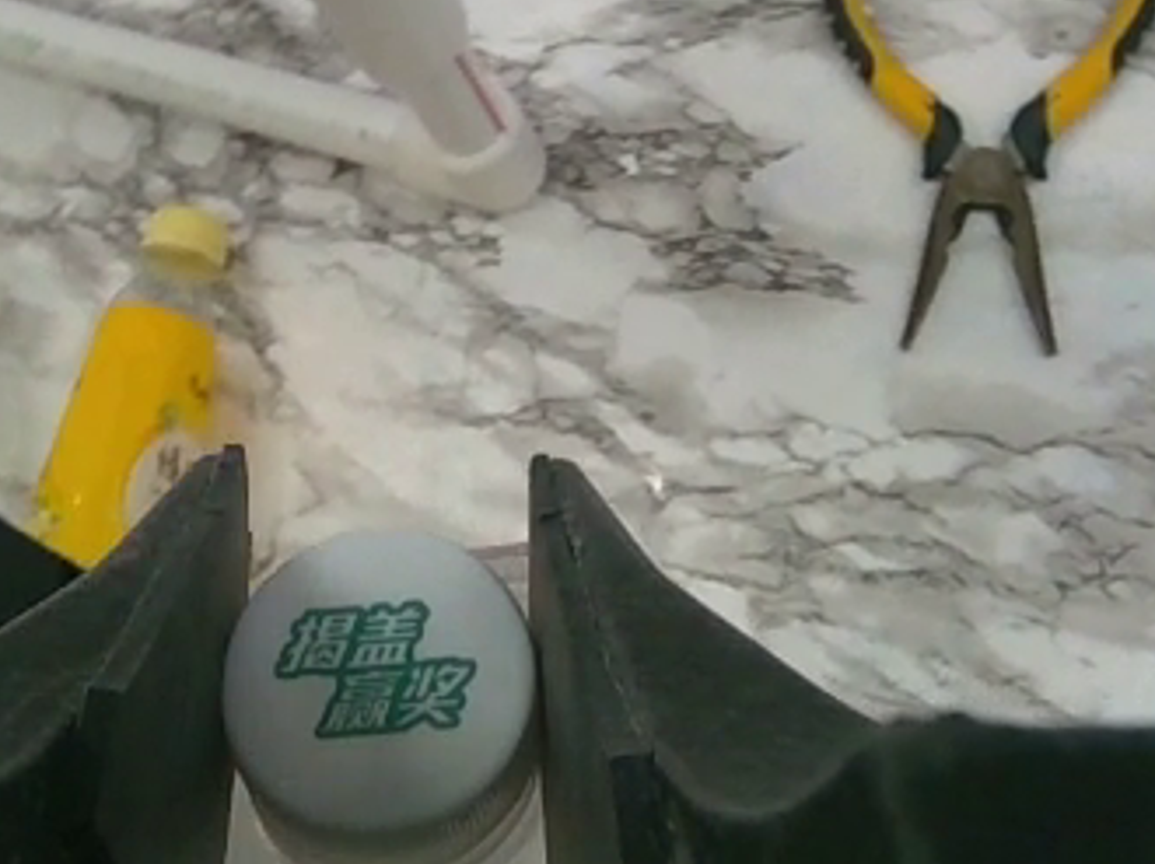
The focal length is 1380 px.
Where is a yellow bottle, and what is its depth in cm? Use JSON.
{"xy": [138, 428], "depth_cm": 44.6}
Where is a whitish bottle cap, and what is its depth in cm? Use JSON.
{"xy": [379, 655], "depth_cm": 12.5}
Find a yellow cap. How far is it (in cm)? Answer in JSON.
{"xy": [183, 236], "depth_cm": 49.2}
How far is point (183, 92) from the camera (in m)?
0.52
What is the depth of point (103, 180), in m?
0.55
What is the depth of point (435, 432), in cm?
47.5
